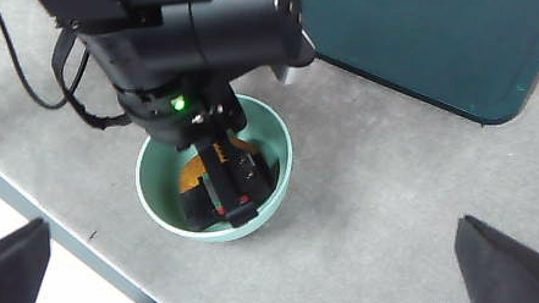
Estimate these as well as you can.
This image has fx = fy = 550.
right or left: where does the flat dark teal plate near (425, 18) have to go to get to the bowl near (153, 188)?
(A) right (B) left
B
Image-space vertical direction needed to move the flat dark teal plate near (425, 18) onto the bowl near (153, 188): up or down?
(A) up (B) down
B
